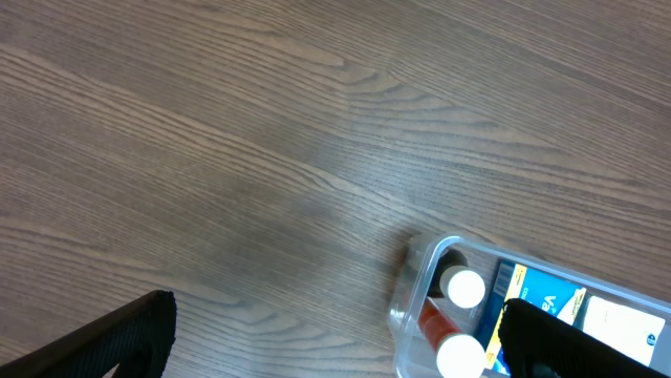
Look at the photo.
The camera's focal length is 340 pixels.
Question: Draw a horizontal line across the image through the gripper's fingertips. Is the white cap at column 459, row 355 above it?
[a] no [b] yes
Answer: [a] no

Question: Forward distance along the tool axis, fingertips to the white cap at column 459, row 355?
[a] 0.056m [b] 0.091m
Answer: [b] 0.091m

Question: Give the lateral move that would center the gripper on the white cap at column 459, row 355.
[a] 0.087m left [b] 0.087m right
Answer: [b] 0.087m right

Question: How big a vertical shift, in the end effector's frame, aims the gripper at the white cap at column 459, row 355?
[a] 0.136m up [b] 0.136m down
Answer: [b] 0.136m down

